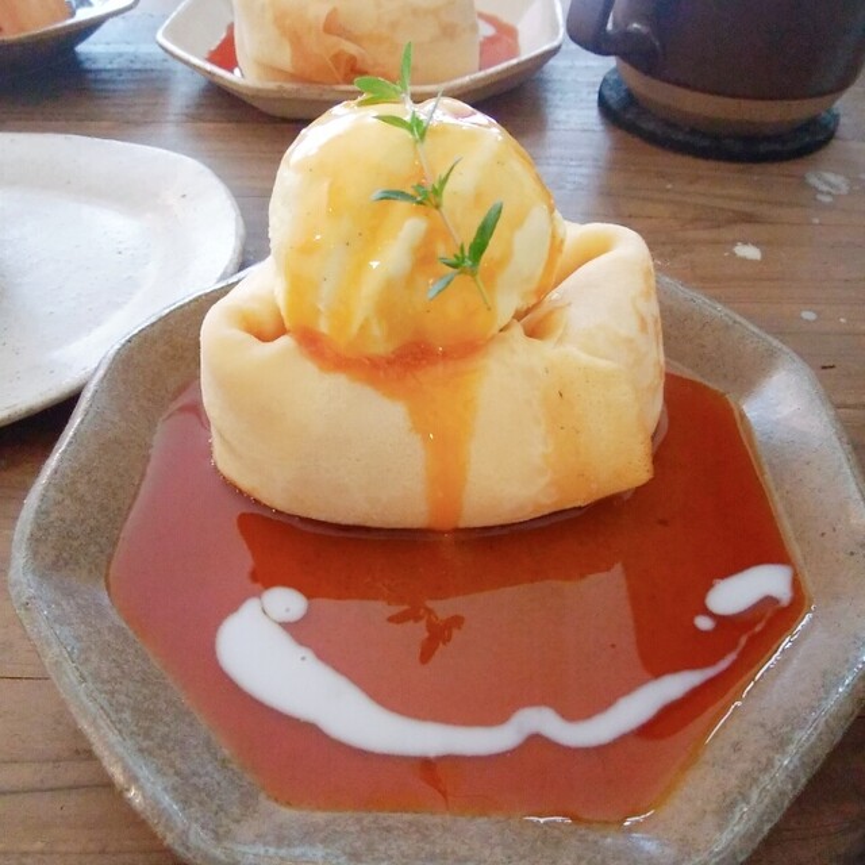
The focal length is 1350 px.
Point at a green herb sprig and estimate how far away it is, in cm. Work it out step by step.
Location: (430, 183)
Opposite edges: (379, 77), (487, 307)
Apparent size = √((487 - 379)² + (307 - 77)²) = 254 px
True size ≈ 5.2 cm
Distance = focal length × true size / apparent size = 1350 × 5.2 / 254 = 27.6 cm
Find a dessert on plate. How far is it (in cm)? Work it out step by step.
Location: (433, 334)
Opposite edges: (242, 281), (660, 399)
Apparent size = √((660 - 242)² + (399 - 281)²) = 434 px
True size ≈ 9.4 cm
Distance = focal length × true size / apparent size = 1350 × 9.4 / 434 = 29.2 cm
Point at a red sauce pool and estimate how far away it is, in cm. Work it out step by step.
Location: (465, 625)
Opposite edges: (130, 625), (800, 619)
Apparent size = √((800 - 130)² + (625 - 619)²) = 670 px
True size ≈ 14.2 cm
Distance = focal length × true size / apparent size = 1350 × 14.2 / 670 = 28.6 cm
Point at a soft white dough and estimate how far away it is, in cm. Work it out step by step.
Location: (518, 419)
Opposite edges: (214, 435), (660, 375)
Apparent size = √((660 - 214)² + (435 - 375)²) = 450 px
True size ≈ 10.0 cm
Distance = focal length × true size / apparent size = 1350 × 10.0 / 450 = 30.0 cm
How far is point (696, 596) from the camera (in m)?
0.290
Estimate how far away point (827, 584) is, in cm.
28.7
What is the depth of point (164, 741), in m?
0.257
